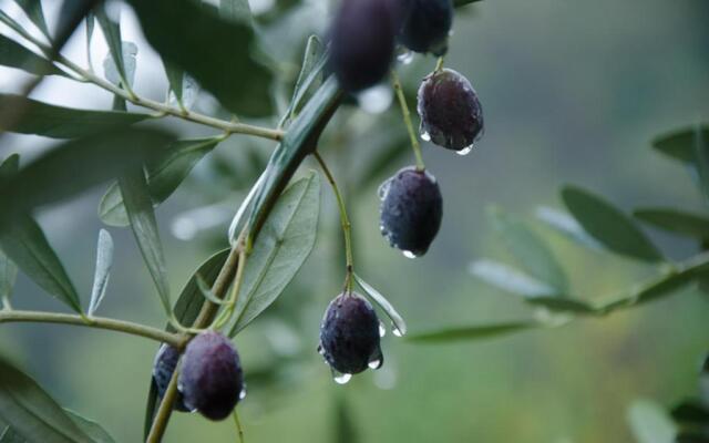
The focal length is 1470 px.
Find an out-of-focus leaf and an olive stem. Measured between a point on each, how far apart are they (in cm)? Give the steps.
Out-of-focus leaf: at (187, 316), depth ≈ 34.5 cm
Olive stem: at (342, 218), depth ≈ 33.5 cm
Difference across the image ≈ 4.3 cm
Depth difference = 34.5 - 33.5 = 1.0 cm
Straight-line distance = √(difference across the image² + depth difference²) = √(4.3² + 1.0²) = 4.4 cm
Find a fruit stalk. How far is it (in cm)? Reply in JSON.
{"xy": [408, 120], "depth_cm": 32.7}
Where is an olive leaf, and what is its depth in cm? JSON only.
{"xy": [279, 249], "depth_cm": 34.4}
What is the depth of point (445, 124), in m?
0.34
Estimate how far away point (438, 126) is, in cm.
34.0
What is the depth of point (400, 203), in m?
0.33
